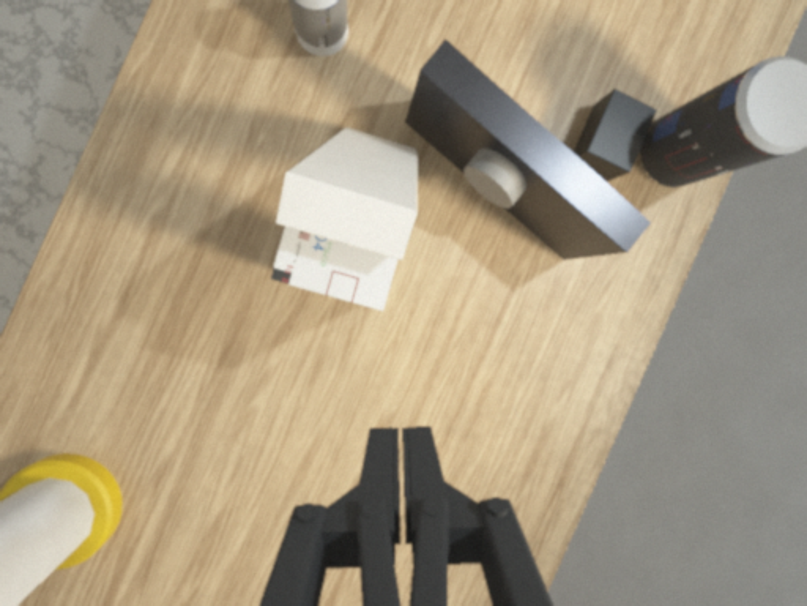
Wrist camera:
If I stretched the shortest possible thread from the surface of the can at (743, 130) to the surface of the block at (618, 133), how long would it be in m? 0.011
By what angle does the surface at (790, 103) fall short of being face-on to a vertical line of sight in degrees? 0
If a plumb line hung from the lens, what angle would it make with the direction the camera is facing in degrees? 6
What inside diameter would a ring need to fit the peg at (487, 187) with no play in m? 0.045
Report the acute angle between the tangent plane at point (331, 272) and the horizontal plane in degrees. 0
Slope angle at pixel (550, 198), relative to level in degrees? 89
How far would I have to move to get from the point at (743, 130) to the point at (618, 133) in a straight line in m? 0.094
